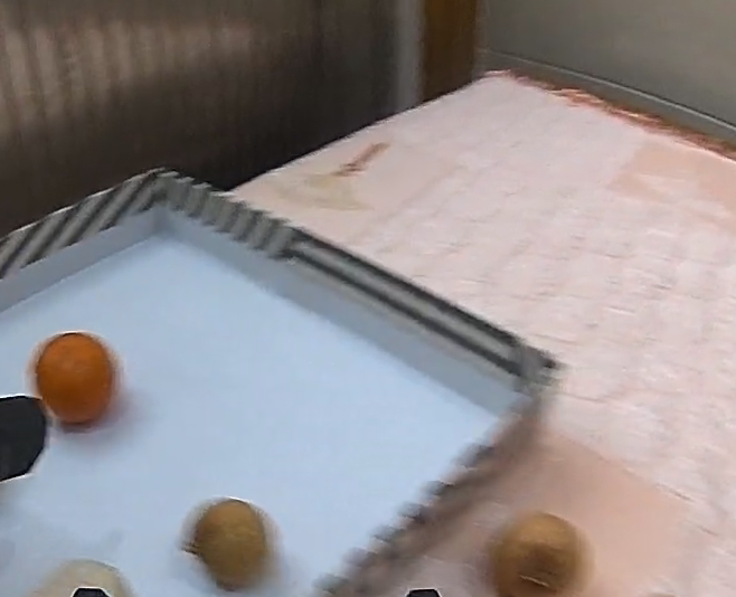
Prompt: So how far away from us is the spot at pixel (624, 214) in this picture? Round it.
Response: Depth: 41 cm.

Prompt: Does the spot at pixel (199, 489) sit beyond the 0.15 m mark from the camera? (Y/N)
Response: Y

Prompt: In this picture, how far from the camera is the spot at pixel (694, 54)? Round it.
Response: Depth: 66 cm.

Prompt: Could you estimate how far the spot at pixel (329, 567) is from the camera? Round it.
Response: The spot at pixel (329, 567) sits about 19 cm away.

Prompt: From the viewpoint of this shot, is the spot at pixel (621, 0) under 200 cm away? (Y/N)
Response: Y

